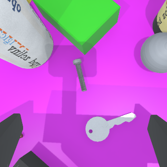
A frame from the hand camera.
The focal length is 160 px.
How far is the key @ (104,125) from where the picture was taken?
Roughly 16.7 centimeters

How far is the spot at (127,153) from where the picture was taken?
Roughly 16.5 centimeters

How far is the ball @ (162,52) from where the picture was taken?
Roughly 13.6 centimeters

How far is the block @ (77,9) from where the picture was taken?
Roughly 15.4 centimeters

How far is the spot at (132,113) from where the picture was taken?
Roughly 16.6 centimeters

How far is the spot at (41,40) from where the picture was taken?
Roughly 15.0 centimeters

